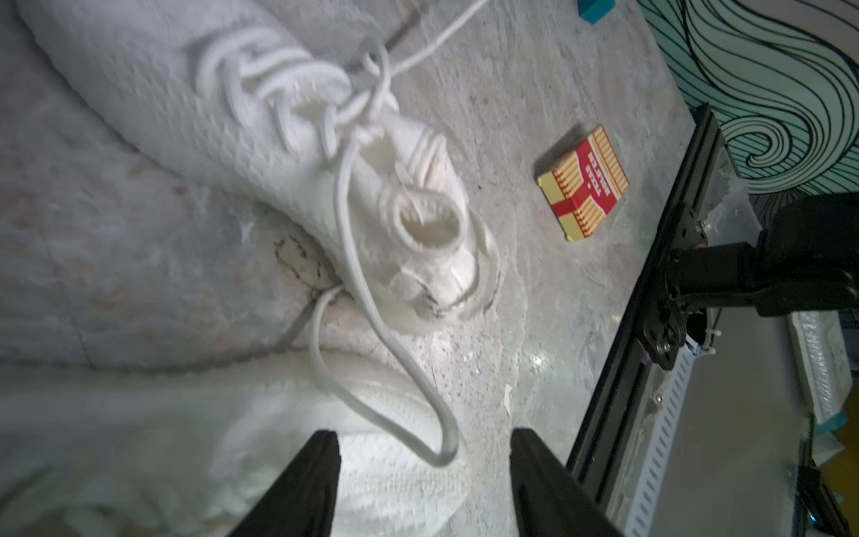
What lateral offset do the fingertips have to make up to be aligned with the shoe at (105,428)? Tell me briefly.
118 millimetres left.
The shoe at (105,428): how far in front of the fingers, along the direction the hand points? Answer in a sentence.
That'd be 13 millimetres.
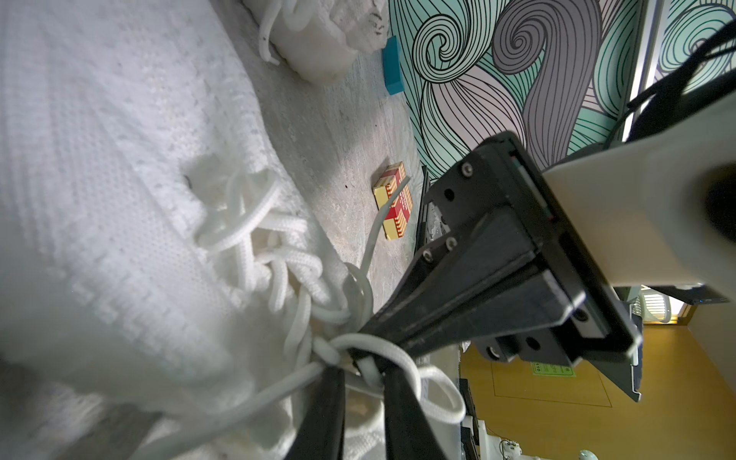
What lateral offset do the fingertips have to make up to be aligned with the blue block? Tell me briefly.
47 millimetres right.
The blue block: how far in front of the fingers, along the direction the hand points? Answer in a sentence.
That'd be 416 millimetres.
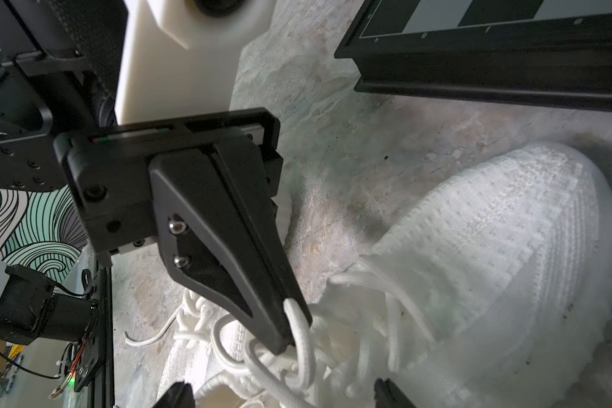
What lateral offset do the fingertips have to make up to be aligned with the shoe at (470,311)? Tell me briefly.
76 millimetres right.
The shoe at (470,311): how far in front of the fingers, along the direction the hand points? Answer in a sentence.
That'd be 26 millimetres.
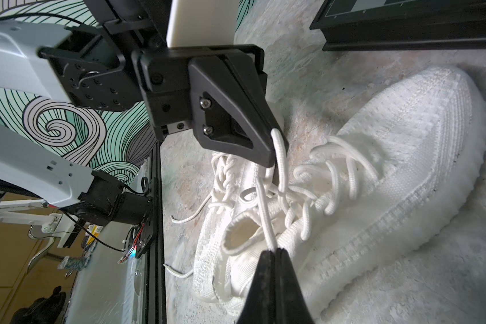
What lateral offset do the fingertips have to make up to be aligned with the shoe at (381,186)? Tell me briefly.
70 millimetres right.
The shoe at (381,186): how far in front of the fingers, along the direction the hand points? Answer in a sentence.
That'd be 39 millimetres.
